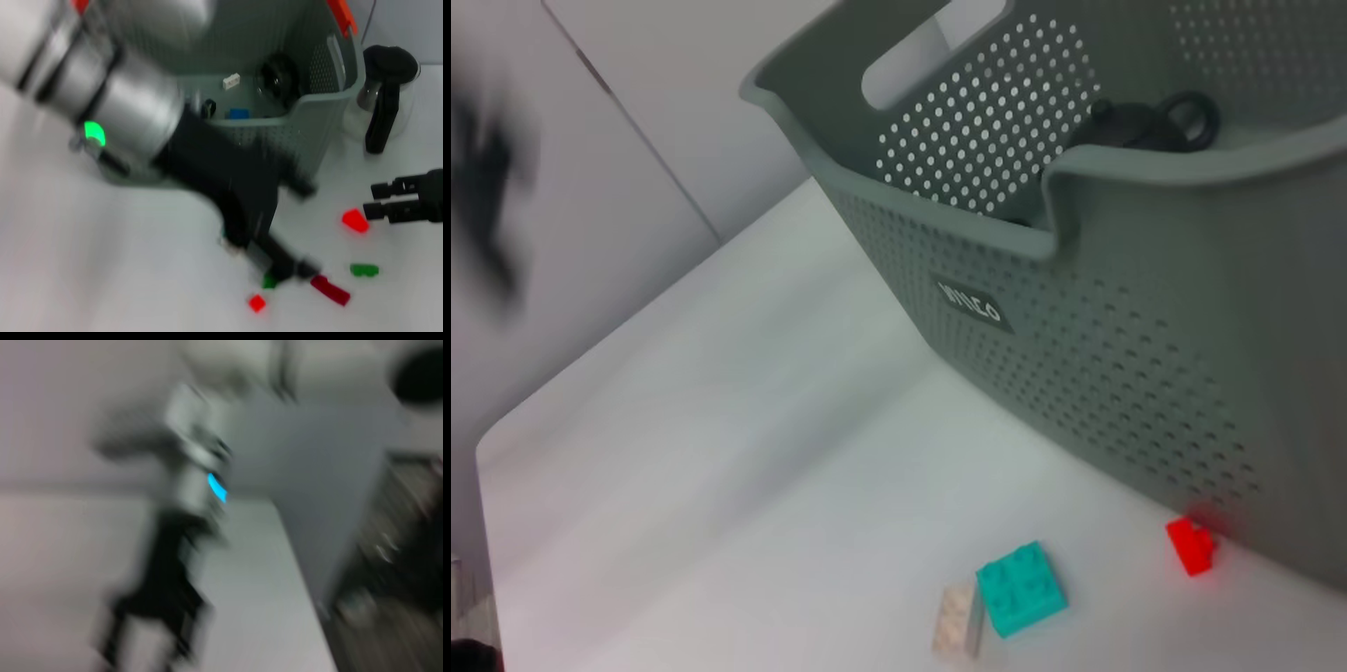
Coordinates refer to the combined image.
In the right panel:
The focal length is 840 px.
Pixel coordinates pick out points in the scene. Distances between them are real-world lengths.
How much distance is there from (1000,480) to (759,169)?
55.5 cm

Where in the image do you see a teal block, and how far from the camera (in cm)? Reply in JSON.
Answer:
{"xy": [1020, 589], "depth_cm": 36.0}

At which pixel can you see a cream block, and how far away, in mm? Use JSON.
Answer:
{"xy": [955, 622], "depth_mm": 368}

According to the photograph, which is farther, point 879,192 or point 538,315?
point 538,315

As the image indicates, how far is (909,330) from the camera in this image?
0.562 meters

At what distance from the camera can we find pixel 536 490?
0.660 metres

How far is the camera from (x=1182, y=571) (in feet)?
1.117

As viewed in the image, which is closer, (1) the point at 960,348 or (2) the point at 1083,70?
(1) the point at 960,348

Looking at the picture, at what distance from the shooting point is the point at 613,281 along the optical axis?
84.2 centimetres

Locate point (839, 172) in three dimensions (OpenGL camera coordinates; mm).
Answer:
(-30, 75, -380)

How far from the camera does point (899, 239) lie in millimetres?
379

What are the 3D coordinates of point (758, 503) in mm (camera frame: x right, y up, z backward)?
(-89, -98, -507)

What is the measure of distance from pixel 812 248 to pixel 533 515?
301 millimetres

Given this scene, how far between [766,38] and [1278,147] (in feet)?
2.431

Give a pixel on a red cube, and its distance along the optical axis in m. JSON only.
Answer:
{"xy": [1192, 544], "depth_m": 0.333}

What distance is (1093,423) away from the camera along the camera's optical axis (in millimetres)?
342

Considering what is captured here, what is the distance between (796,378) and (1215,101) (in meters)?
0.325

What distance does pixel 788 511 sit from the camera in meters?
0.488

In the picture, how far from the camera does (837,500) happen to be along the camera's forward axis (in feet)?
1.557

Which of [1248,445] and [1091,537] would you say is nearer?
[1248,445]
